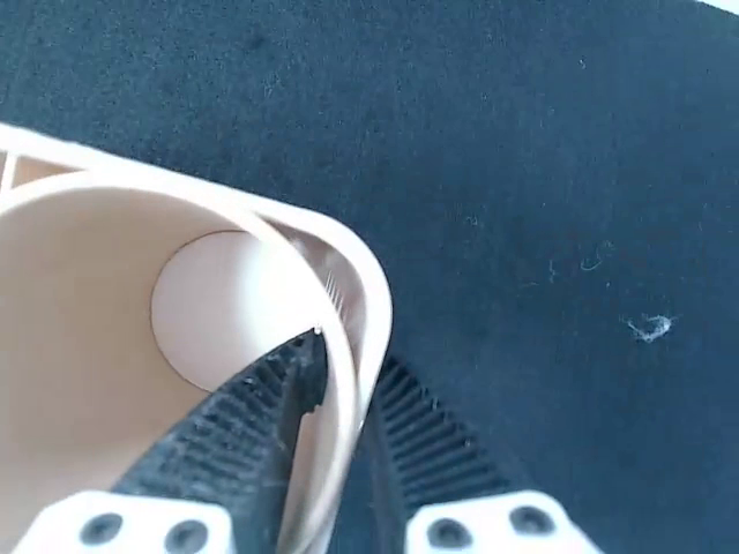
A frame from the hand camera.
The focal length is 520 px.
How far is pixel column 597, row 257 from where the picture was taken?
Answer: Pixel column 597, row 257 sits about 25.7 centimetres away.
Roughly how far is pixel column 19, row 120 from pixel column 169, row 455 in the actual scene?
Answer: Around 21.2 centimetres, point to point.
What's the camera depth reading for pixel column 169, row 455?
Answer: Pixel column 169, row 455 sits about 8.7 centimetres away.
Tell me the distance between the camera and pixel column 719, row 252.
Answer: It's about 26.3 centimetres away.
If you stretched a string from pixel column 700, row 156 straight to pixel column 639, row 371, how long would it be?
Answer: That's roughly 11.2 centimetres.
